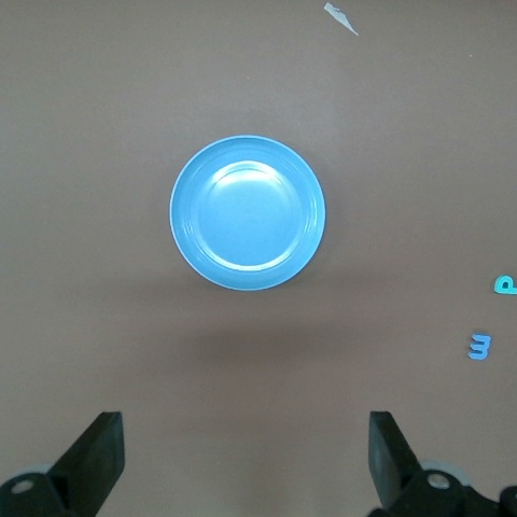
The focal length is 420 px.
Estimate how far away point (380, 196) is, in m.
0.56
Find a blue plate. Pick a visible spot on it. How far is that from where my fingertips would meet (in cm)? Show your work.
Where the fingertips would meet: at (247, 421), depth ≈ 16.4 cm
Blue plate: at (247, 205), depth ≈ 54.8 cm
Ahead = object depth − fingertip depth = 54.8 − 16.4 = 38.4 cm
Right of the fingertips ≈ -2.4 cm
Down from the fingertips ≈ -13.8 cm
Distance = √(ahead² + right² + down²) = √(38.4² + (-2.4)² + (-13.8)²) = 40.9 cm
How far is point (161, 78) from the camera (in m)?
0.52
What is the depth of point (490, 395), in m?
0.61
